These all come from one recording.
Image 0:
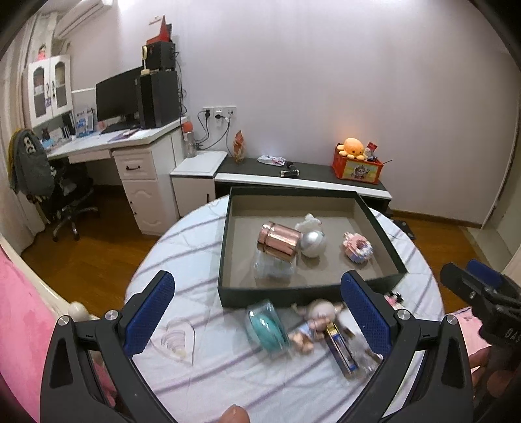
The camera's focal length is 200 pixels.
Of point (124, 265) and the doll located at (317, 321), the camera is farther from point (124, 265).
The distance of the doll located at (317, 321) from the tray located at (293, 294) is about 4.7 cm.
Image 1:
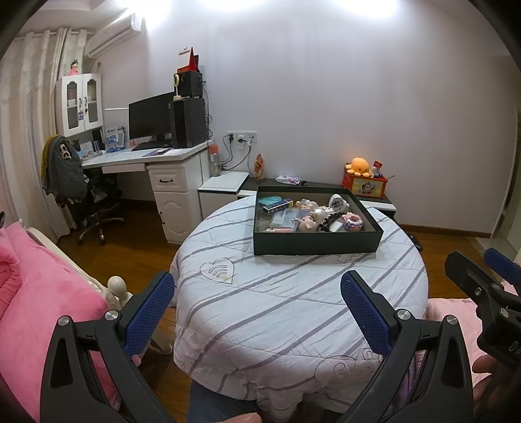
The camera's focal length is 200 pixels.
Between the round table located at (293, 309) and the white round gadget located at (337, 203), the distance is 35.9 cm.
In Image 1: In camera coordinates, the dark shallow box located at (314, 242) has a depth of 38.4 cm.
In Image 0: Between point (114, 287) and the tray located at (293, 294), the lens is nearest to the tray located at (293, 294).
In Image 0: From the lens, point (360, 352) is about 18.5 cm away.
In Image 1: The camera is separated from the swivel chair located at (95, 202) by 138.3 cm.
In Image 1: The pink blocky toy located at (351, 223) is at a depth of 45.5 cm.
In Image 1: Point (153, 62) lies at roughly 131.7 cm from the camera.
